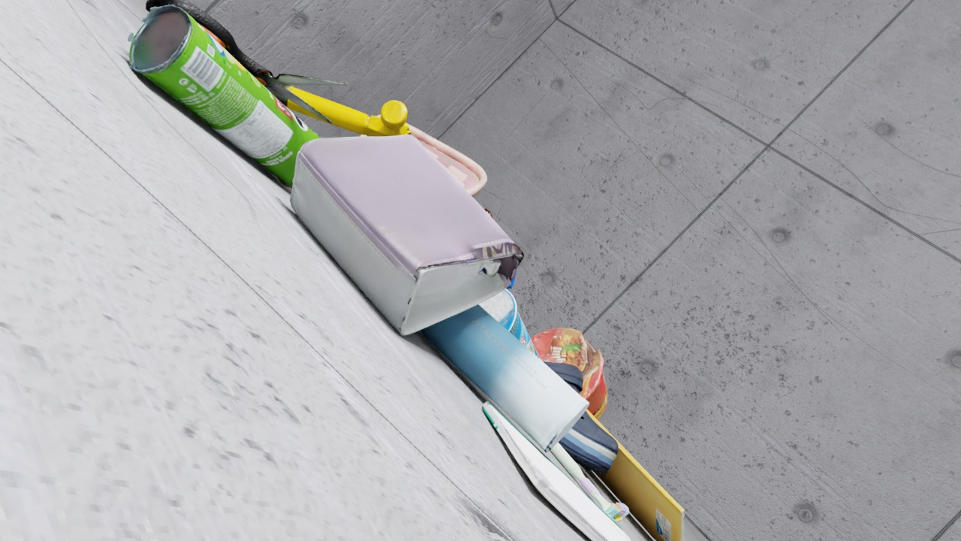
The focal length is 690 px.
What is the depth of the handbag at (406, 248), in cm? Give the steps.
Opposite edges: (319, 138), (473, 307)
Actual size across the line of sight ≈ 22.0 cm
Apparent size = √((473 − 319)² + (307 − 138)²) = 229 px
Depth = focal length × actual size ÷ apparent size = 690 × 22.0 ÷ 229 = 66.3 cm
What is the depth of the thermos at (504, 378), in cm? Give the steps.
Opposite edges: (446, 319), (569, 430)
Actual size across the line of sight ≈ 16.7 cm
Apparent size = √((569 − 446)² + (430 − 319)²) = 166 px
Depth = focal length × actual size ÷ apparent size = 690 × 16.7 ÷ 166 = 69.4 cm
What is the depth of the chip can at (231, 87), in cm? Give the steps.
Opposite edges: (140, 25), (301, 146)
Actual size across the line of sight ≈ 20.4 cm
Apparent size = √((301 − 140)² + (146 − 25)²) = 201 px
Depth = focal length × actual size ÷ apparent size = 690 × 20.4 ÷ 201 = 70.0 cm
